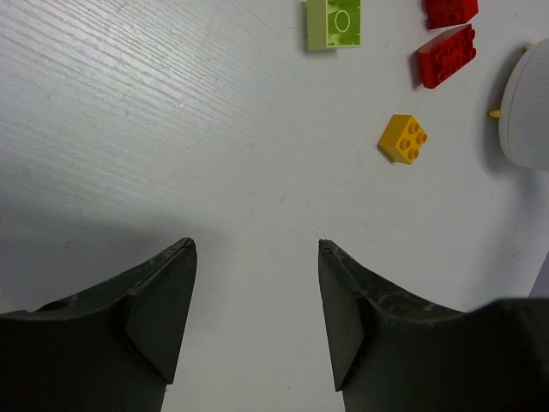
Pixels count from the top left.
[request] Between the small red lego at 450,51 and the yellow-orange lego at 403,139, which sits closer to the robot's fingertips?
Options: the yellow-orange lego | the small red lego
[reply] the yellow-orange lego
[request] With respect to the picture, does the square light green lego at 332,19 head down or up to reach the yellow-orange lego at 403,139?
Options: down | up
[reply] down
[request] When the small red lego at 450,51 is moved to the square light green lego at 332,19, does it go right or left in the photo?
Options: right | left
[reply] left
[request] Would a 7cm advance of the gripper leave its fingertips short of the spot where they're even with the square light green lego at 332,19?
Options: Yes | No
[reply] Yes
